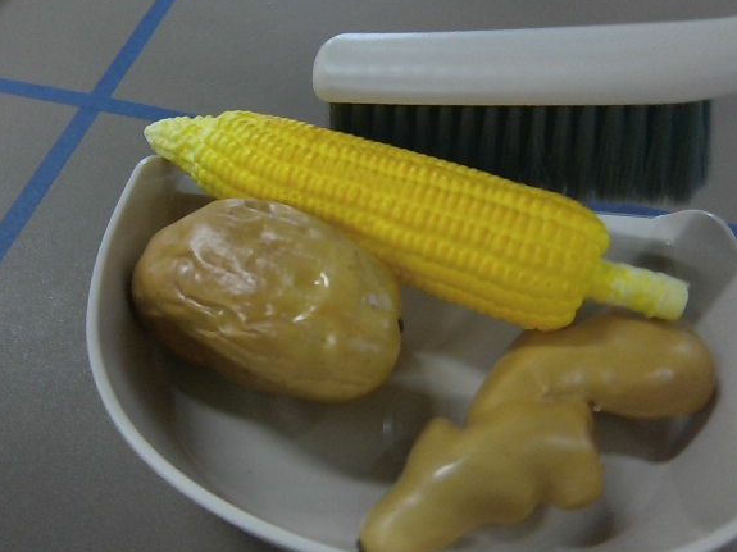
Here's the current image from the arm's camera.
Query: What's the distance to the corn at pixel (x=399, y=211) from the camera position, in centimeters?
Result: 18.9 centimeters
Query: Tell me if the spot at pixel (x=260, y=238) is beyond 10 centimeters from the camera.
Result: yep
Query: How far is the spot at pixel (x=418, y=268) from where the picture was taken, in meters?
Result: 0.190 meters
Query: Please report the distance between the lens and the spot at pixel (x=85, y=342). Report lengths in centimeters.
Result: 22.0 centimeters
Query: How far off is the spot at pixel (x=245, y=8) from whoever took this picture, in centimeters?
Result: 34.1 centimeters
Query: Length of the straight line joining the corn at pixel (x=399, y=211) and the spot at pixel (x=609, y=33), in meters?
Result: 0.082 meters
